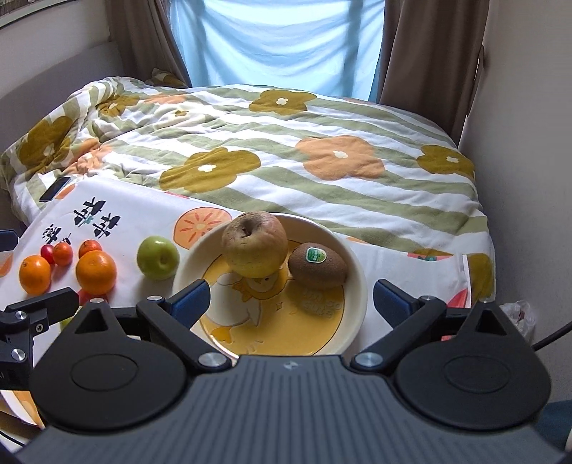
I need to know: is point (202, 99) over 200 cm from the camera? no
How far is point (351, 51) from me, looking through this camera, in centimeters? 124.7 cm
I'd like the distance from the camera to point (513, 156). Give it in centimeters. 67.8 cm
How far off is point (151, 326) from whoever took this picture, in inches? 2.8 in
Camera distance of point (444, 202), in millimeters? 652 mm
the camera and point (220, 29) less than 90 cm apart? no
